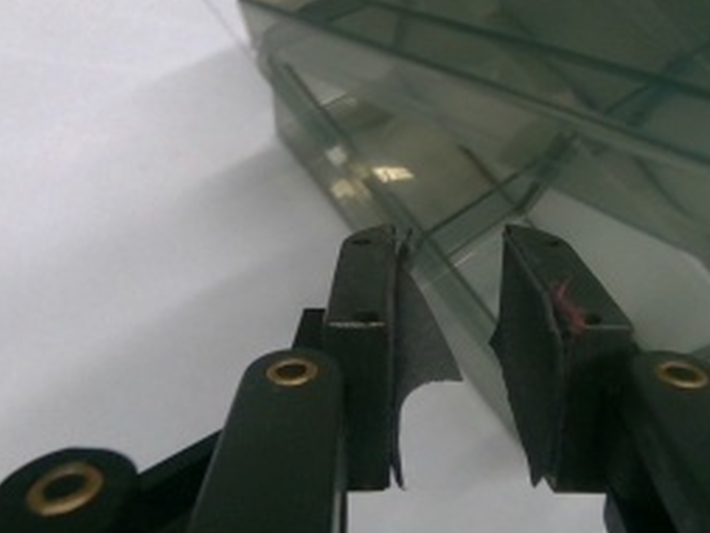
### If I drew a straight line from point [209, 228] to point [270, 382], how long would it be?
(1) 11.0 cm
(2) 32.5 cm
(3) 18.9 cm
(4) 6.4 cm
1

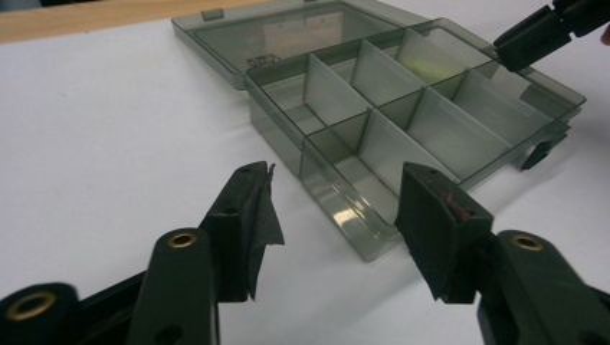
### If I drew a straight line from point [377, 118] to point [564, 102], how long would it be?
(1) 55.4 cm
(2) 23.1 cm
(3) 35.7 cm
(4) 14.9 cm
4

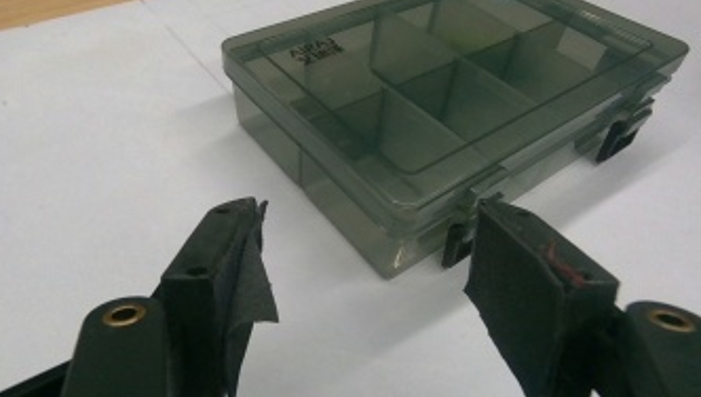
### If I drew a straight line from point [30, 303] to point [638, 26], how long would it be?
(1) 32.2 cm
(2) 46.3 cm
1

